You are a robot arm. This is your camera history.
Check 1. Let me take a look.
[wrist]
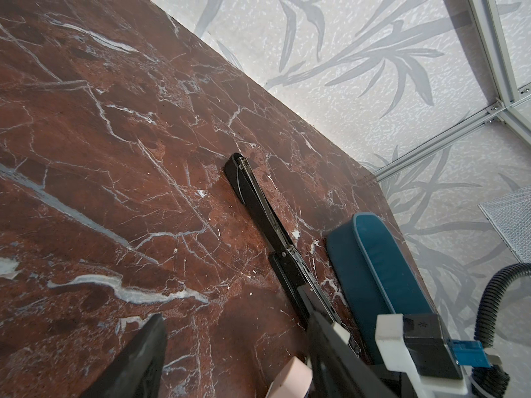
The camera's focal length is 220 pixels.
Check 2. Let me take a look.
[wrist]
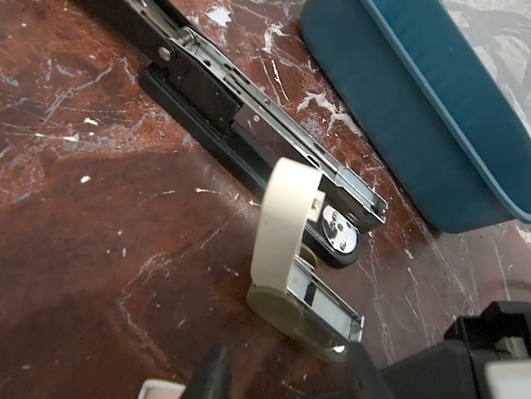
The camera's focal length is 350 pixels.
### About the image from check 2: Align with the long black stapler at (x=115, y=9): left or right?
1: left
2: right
1

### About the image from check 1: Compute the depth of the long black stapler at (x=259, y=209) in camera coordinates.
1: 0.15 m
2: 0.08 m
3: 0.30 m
3

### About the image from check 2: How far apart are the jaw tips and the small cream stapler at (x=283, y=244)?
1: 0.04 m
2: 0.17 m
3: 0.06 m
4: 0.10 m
1

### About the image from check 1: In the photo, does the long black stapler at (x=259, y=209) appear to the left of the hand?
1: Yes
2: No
2

